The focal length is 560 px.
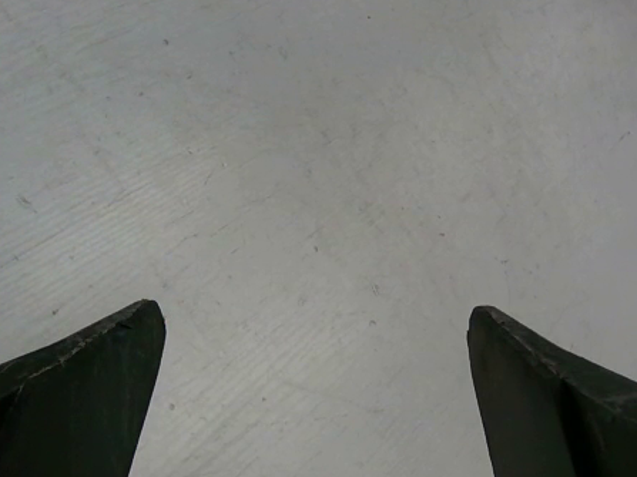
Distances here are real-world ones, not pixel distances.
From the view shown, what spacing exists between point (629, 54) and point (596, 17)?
0.163 ft

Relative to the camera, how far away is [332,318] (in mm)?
320

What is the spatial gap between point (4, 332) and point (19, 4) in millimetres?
156

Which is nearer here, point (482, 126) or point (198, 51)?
point (198, 51)

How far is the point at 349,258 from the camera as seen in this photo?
0.332m

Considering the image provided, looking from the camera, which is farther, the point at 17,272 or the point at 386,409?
the point at 386,409

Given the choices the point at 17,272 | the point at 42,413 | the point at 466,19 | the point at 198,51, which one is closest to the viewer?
the point at 42,413

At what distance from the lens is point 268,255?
309 mm

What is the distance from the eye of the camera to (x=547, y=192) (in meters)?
0.427

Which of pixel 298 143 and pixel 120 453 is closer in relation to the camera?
pixel 120 453

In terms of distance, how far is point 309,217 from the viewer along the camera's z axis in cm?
32.5

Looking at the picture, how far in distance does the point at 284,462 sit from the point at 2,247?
0.171m

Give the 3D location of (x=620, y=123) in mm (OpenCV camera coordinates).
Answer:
(269, -103, 491)

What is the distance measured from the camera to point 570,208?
1.430 feet

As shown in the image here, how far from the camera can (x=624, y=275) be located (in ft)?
1.486

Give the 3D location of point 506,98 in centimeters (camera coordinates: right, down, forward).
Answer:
(14.4, -10.6, 42.5)

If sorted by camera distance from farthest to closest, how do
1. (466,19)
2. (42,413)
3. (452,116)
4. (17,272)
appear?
1. (466,19)
2. (452,116)
3. (17,272)
4. (42,413)

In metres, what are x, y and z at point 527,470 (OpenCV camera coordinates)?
(0.039, 0.043, 0.102)

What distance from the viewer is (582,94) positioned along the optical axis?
472 mm

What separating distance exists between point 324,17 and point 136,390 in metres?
0.289

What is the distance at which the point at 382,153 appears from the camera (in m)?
0.359

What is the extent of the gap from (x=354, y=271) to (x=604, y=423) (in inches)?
10.22

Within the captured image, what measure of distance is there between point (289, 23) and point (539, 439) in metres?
0.304
